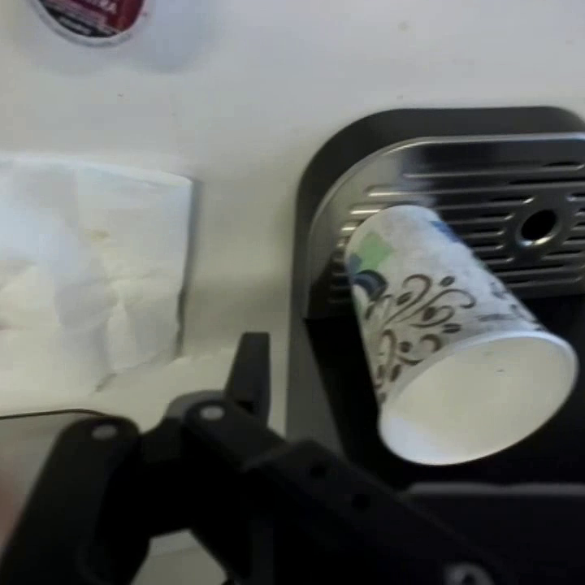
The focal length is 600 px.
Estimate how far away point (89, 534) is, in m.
0.084
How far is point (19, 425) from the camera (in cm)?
41.8
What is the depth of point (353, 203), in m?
0.316
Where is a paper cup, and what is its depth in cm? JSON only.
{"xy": [441, 326], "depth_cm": 24.3}
